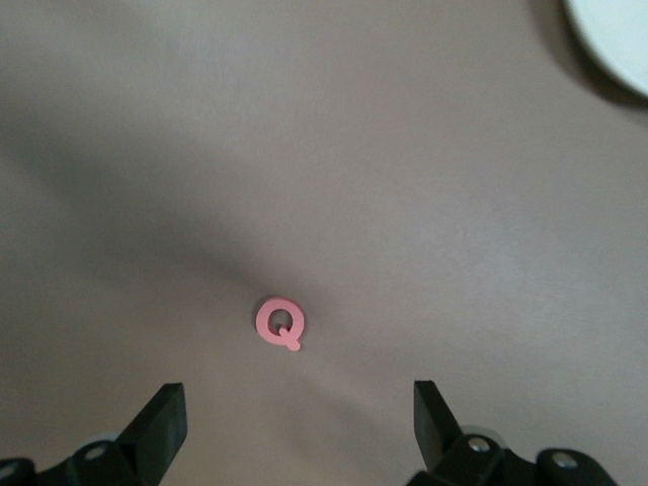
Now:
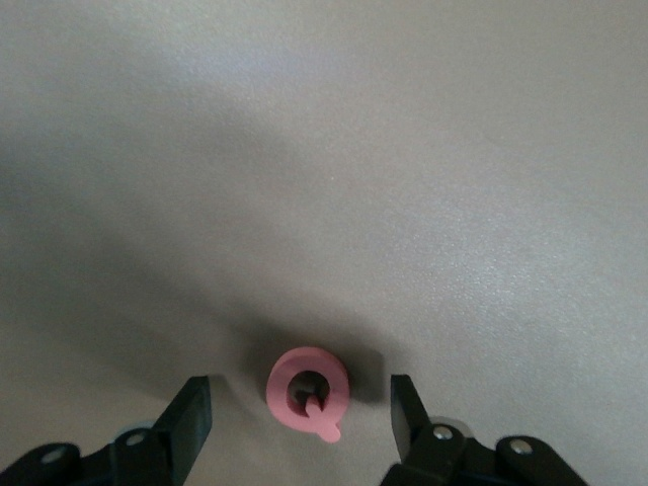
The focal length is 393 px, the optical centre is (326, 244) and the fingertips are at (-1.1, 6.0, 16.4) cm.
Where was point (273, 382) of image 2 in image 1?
[258, 315]
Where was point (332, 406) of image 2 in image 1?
[294, 329]
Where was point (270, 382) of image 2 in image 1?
[256, 315]
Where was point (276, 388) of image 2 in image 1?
[260, 318]
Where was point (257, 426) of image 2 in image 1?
[247, 339]
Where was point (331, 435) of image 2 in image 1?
[294, 346]
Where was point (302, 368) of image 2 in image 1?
[275, 308]
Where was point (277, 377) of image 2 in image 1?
[260, 312]
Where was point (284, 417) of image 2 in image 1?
[265, 336]
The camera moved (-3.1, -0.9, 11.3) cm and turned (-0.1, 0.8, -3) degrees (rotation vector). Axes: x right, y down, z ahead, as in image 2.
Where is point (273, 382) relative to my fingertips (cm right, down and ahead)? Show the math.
Same point in image 1: (258, 315)
Lens distortion: small
Corrected for the turn = (258, 315) rotated by (0.1, -0.8, 3) degrees = (249, 311)
Parallax in y = 311 - 382 = -71 px
Pixels from centre = 311 - 244 = 67 px
Depth = (focal length * move down - pixels from centre * move ahead) / parallax = (393 * (-0.9) - 67 * 11.3) / (-71) = (-353.7 - 757.1) / (-71) = -1110.8 / (-71) = 15.6 cm
Right of the camera = (x - centre x) * depth / focal length = (273 - 326) * 15.6 / 393 = -2.1 cm
Down from the camera = (y - centre y) * depth / focal length = (382 - 244) * 15.6 / 393 = 5.5 cm
Offset = (right, down, depth) - fingertips = (-2.1, 5.5, 15.6) - (-1.1, 6.0, 16.4) = (-1.0, -0.5, -0.8) cm
Between the fingers? yes
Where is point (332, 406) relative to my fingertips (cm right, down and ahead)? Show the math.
Same point in image 1: (294, 329)
Lens distortion: small
Corrected for the turn = (294, 329) rotated by (0.1, -0.8, 3) degrees = (284, 326)
Parallax in y = 326 - 406 = -80 px
Pixels from centre = 326 - 244 = 82 px
Depth = (focal length * move down - pixels from centre * move ahead) / parallax = (393 * (-0.9) - 82 * 11.3) / (-80) = (-353.7 - 926.6) / (-80) = -1280.3 / (-80) = 16.0 cm
Right of the camera = (x - centre x) * depth / focal length = (332 - 326) * 16.0 / 393 = 0.2 cm
Down from the camera = (y - centre y) * depth / focal length = (406 - 244) * 16.0 / 393 = 6.6 cm
Offset = (right, down, depth) - fingertips = (0.2, 6.6, 16.0) - (-1.1, 6.0, 16.4) = (1.3, 0.6, -0.4) cm
Between the fingers? yes
